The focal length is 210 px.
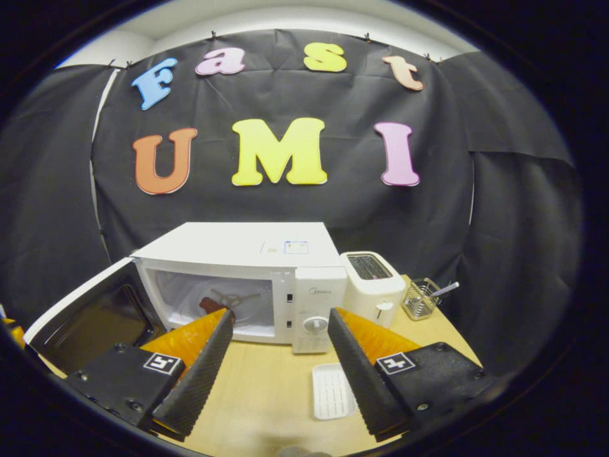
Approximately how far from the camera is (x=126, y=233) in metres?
0.689

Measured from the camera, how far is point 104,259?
1.695 ft

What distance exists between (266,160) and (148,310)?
0.686 metres

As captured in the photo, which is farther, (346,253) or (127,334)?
(346,253)

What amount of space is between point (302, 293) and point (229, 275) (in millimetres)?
126

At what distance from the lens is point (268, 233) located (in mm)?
474

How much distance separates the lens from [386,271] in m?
0.464

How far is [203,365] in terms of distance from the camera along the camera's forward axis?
0.223 feet

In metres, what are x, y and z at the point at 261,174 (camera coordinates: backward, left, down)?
(-0.744, 0.163, -0.237)

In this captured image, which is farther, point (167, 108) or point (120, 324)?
point (167, 108)

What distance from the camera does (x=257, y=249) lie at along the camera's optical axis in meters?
0.375

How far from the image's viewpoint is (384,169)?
73.3 centimetres

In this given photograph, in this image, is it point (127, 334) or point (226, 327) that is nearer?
point (226, 327)

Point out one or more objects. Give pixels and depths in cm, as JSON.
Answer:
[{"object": "food", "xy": [212, 304], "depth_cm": 43.6}]

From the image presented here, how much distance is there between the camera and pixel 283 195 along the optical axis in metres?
0.763

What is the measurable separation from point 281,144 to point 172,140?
1.534 ft

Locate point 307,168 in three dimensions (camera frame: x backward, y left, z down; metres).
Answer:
(-0.749, -0.018, -0.261)

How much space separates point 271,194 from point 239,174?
0.517 feet
